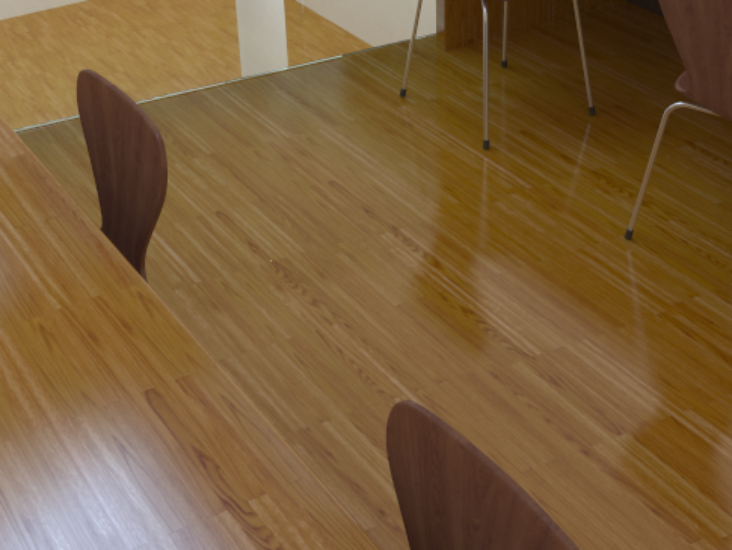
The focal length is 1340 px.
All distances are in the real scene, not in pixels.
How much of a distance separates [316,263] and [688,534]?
1.12 meters

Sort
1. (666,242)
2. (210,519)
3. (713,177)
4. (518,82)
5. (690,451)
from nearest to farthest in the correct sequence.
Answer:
(210,519) < (690,451) < (666,242) < (713,177) < (518,82)

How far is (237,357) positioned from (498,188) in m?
0.92

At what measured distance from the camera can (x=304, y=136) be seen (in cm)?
365

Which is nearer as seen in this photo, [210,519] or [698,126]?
[210,519]

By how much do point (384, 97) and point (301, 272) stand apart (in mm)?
959

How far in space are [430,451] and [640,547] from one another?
3.02 ft

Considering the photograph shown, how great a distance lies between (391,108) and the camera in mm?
3786

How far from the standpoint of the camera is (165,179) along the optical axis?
6.94 feet

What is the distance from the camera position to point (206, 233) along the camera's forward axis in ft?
10.6

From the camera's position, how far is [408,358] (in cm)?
277

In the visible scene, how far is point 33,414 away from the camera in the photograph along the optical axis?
166 cm

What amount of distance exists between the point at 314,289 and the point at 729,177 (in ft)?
3.70

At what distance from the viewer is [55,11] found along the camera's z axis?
3616 mm

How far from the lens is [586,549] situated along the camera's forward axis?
2.29 m

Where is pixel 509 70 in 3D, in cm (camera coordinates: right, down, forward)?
(43, -61, 398)

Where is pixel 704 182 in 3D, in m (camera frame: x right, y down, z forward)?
(0.84, -0.23, 3.36)

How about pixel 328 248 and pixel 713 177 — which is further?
pixel 713 177

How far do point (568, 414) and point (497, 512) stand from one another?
120 cm

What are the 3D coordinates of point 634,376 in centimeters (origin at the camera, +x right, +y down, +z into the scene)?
(53, 20, 269)

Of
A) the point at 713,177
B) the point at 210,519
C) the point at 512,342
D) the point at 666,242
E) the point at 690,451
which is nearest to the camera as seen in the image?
the point at 210,519

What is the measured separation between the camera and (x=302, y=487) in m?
1.54
